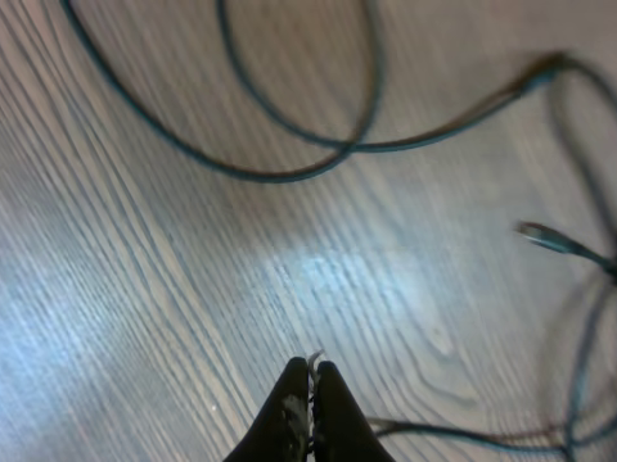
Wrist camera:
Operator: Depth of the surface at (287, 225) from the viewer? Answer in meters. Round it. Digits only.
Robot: 0.24
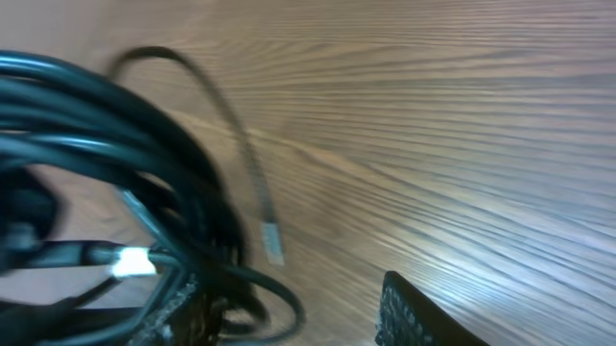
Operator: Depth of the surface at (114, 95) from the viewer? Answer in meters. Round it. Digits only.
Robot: 0.08
